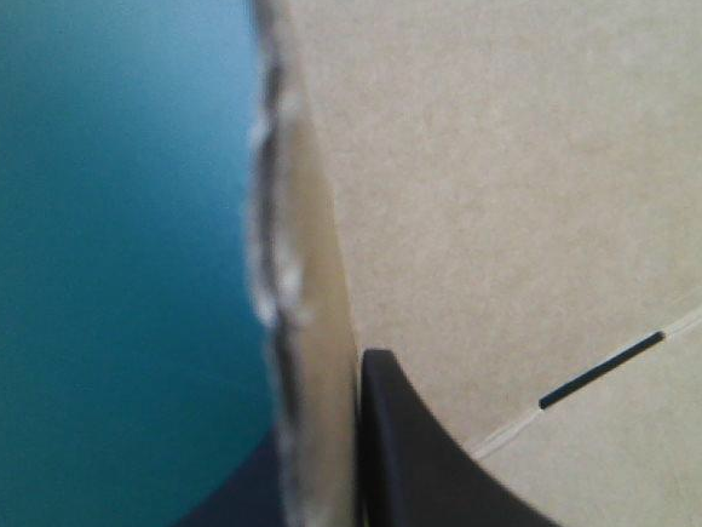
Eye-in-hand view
What distance separates pixel x=564, y=463 from the camera? Reply in plain English. Pixel x=564, y=463 sits about 247mm away.
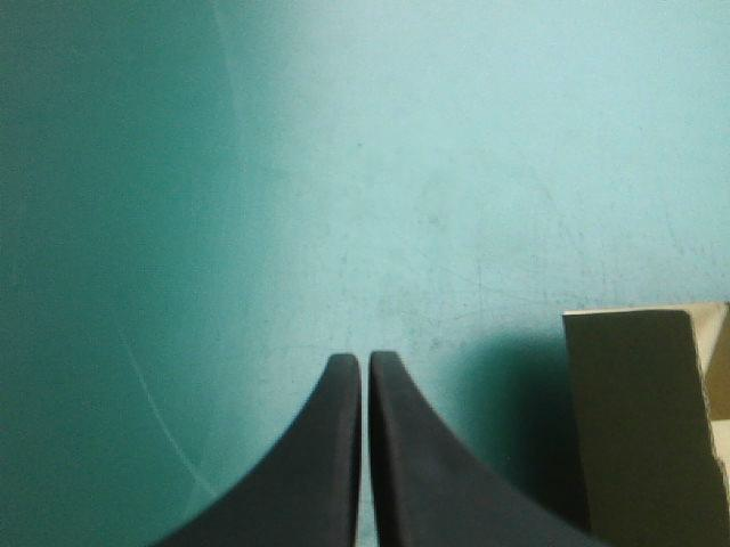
What distance separates pixel x=613, y=166 from the camera? Reply in plain English. Pixel x=613, y=166 sits about 431mm away.
